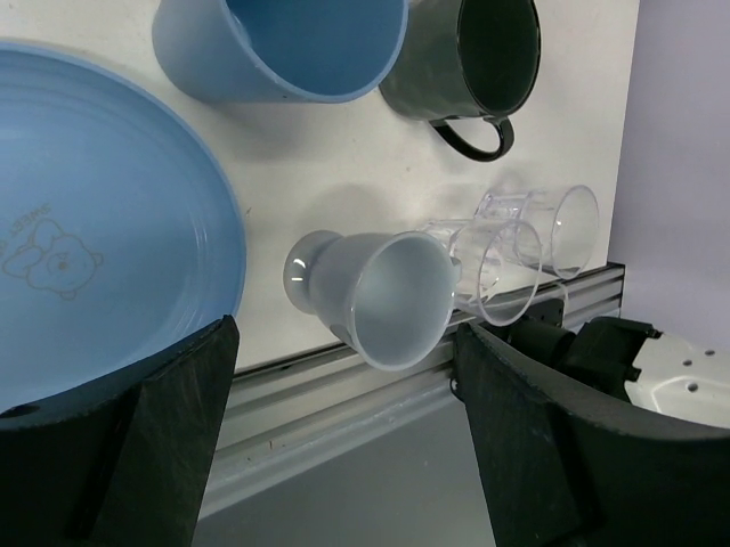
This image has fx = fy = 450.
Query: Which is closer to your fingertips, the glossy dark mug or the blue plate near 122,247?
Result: blue plate
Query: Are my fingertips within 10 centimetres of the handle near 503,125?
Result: No
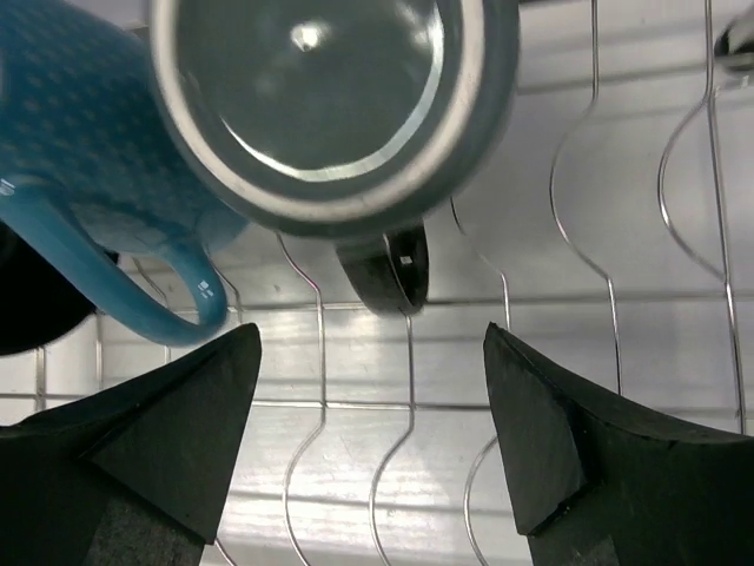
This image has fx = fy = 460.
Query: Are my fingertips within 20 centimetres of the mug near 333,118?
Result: Yes
